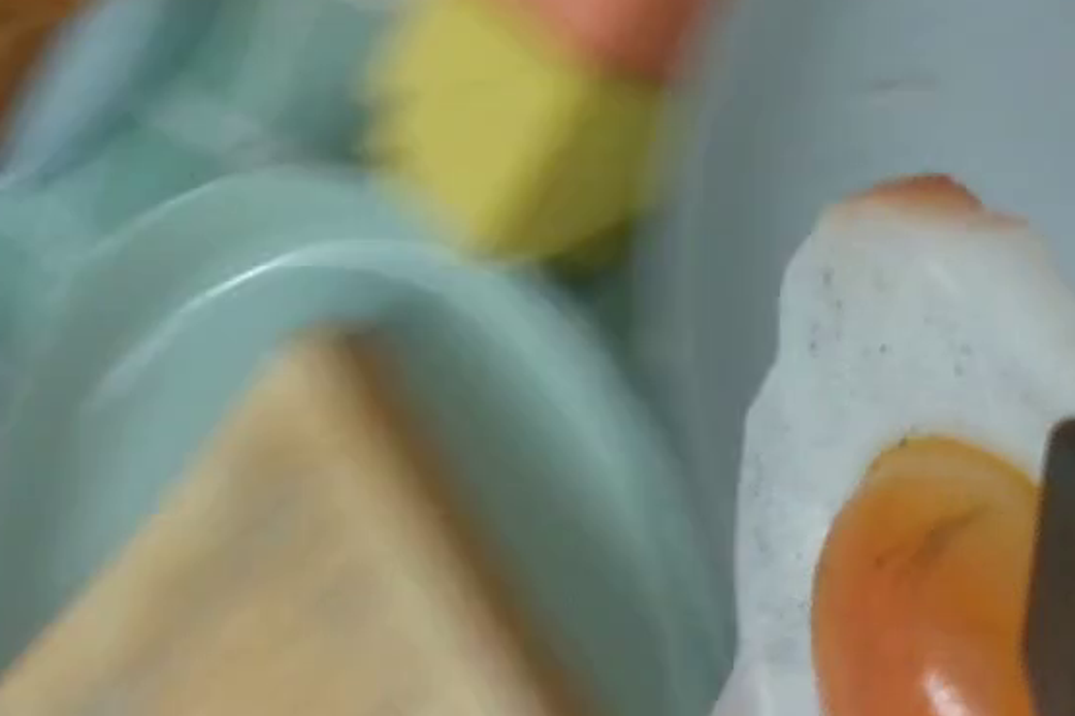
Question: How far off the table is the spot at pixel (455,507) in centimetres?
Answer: 1.7

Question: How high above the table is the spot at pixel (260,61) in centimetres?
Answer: 0.0

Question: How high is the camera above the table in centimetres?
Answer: 24.2

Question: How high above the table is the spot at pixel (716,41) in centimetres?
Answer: 2.2

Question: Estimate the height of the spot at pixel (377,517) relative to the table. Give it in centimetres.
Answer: 2.6

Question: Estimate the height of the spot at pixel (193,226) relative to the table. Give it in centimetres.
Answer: 1.8

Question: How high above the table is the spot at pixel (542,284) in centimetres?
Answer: 1.6

